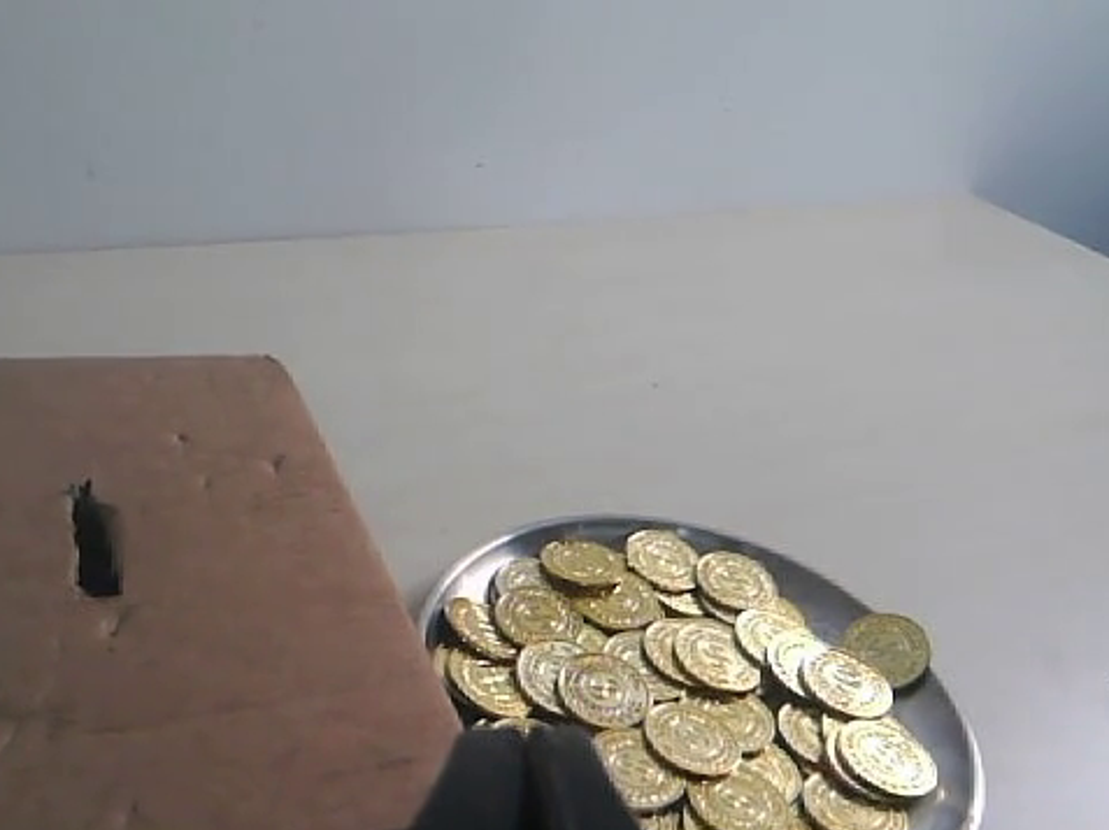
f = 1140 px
Q: Is the 1 cm opening of the gripper wide enough for the gold coin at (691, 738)?
A. Yes B. No
A: B
Q: Is the gold coin supposed to come closer to the camera or go farther from the camera to get to the brown box at (80, 812)?
A. closer B. farther
A: A
Q: If we moved the brown box at (80, 812) instead of the camera, which way sideways would it need to go to be horizontally centred in the photo?
A. left B. right
A: B
Q: For a robot that picked up the brown box at (80, 812), which way would it carry it to reach the silver plate at (942, 824), left or right in the frame?
A. right B. left
A: A
Q: When the brown box at (80, 812) is moved over to the silver plate at (942, 824), does it end up farther from the camera or closer to it?
A. farther B. closer
A: A
Q: Look at the gold coin: is the brown box at (80, 812) to its left or its right in the photo?
A. left B. right
A: A
